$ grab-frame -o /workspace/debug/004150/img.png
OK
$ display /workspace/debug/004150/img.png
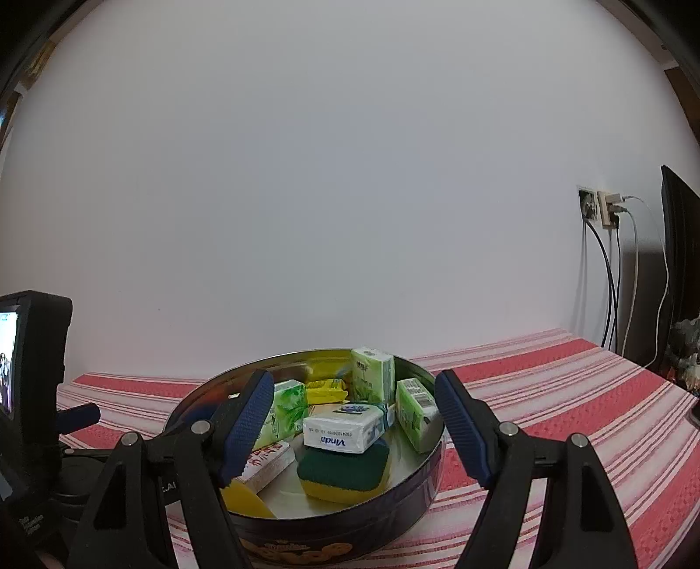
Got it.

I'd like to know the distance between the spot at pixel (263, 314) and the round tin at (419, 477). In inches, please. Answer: 15.5 inches.
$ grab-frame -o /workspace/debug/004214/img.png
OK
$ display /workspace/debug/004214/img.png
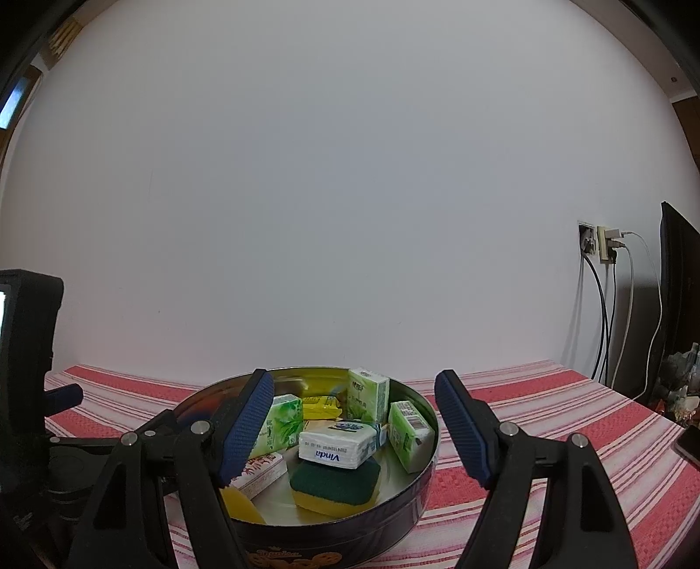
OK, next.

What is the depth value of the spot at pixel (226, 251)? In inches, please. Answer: 17.5 inches.
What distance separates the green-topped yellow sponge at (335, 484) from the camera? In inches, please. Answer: 7.4 inches.
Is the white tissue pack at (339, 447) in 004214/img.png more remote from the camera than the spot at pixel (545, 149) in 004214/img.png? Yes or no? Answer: No.
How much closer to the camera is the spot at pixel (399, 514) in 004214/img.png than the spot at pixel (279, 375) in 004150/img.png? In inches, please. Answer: 8.1 inches.
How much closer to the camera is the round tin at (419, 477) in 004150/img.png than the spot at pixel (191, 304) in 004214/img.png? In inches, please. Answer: 12.6 inches.
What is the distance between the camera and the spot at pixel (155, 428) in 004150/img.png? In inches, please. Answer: 12.3 inches.
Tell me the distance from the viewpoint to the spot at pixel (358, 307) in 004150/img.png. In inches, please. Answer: 18.6 inches.
